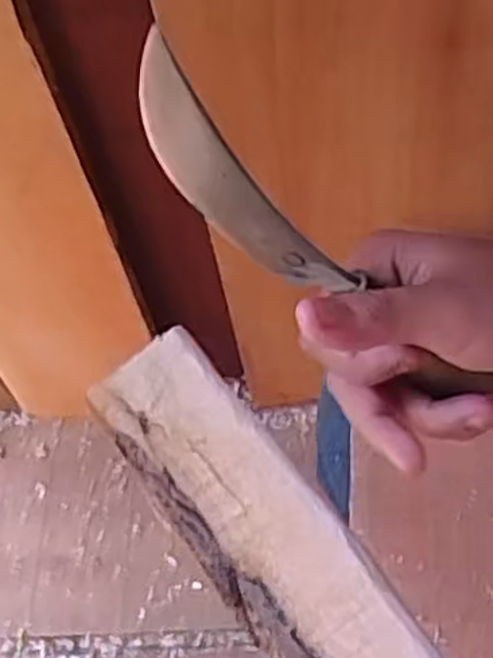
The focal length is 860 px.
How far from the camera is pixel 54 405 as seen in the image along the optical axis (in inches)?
25.71

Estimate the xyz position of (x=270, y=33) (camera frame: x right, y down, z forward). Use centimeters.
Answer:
(1.0, -12.3, 34.5)

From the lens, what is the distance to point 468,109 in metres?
0.382

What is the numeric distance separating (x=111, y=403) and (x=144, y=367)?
0.017 m

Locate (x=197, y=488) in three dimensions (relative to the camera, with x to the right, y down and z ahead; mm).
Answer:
(-16, 53, 298)

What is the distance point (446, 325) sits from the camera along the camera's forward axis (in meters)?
0.272

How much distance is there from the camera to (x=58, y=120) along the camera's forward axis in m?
0.391

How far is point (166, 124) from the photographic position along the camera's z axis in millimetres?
240

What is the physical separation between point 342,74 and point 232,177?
0.136 metres

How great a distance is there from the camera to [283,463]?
29.6 centimetres

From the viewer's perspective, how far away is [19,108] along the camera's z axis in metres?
0.384

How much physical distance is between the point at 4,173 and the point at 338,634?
0.872 feet

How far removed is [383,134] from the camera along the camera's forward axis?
396 millimetres

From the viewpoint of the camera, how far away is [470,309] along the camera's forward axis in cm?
27.6

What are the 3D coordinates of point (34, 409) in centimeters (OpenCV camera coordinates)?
(-15.6, 5.7, 66.3)

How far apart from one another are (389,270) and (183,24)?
134 millimetres
